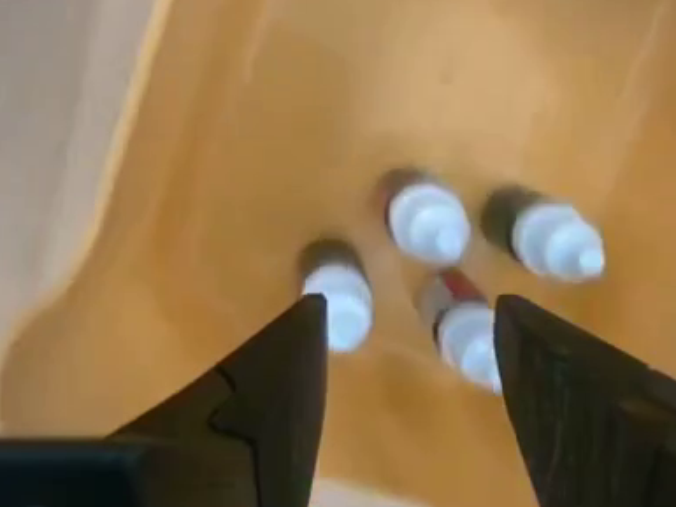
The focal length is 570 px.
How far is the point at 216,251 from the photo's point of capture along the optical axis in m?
0.162

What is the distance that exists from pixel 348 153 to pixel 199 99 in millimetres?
42

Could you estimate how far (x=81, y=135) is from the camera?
154mm

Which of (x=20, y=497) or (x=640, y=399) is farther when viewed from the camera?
(x=640, y=399)

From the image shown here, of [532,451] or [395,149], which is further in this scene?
[395,149]

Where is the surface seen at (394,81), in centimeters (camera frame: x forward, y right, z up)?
(15.3, 1.5, 4.7)

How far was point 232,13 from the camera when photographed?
140 millimetres

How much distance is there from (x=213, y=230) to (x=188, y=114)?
33 millimetres

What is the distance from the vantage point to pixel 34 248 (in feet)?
0.527

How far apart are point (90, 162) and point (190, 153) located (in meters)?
0.029

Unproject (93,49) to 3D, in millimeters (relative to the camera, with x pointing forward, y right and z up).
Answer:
(148, -64, 53)

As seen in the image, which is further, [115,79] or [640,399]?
[115,79]

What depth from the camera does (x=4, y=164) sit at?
15.4 centimetres

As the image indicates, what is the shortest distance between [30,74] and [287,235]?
0.080m

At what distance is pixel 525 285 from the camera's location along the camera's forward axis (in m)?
0.170

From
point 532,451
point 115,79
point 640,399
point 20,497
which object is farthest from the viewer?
point 115,79

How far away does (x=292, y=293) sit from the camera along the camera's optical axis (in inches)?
6.50

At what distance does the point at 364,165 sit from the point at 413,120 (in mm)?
18

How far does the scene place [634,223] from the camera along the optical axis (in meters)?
0.158

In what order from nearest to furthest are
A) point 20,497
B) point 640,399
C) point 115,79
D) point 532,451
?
point 20,497 < point 640,399 < point 532,451 < point 115,79

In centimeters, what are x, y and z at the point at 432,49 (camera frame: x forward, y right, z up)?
(15.1, 2.6, 5.5)

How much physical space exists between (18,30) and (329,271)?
4.02 inches

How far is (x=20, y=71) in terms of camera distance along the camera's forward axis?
0.487 ft
